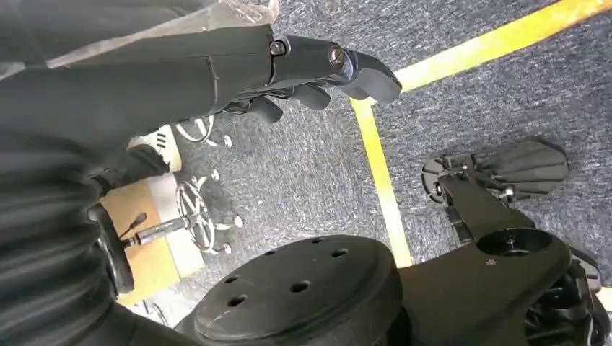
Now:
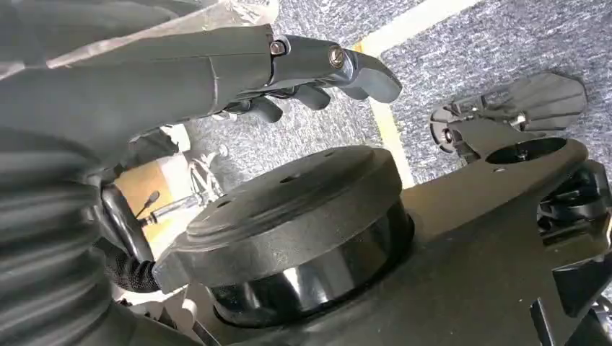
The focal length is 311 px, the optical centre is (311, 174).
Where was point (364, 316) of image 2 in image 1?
out of view
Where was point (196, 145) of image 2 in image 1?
[188, 167]
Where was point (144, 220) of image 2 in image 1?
[127, 241]
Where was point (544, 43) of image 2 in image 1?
[530, 113]
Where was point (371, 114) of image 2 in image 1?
[365, 158]
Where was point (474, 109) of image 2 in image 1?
[464, 166]
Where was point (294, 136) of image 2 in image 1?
[287, 169]
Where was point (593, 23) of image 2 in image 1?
[575, 101]
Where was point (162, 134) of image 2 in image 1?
[153, 153]
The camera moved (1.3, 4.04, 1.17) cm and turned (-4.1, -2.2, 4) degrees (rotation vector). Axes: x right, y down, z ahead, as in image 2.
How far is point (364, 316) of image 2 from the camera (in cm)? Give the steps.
Match in image 1: out of view, so can't triangulate
Depth by eye ≈ 11.7 cm
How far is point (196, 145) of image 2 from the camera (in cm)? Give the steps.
Match in image 1: (188, 167)
Lens distortion: small
With the camera's turn undone = (188, 167) rotated by (4.1, 2.2, -4) degrees = (200, 153)
Disparity in y = 153 - 145 = 8 px, too small to triangulate
Depth by eye ≈ 153.5 cm
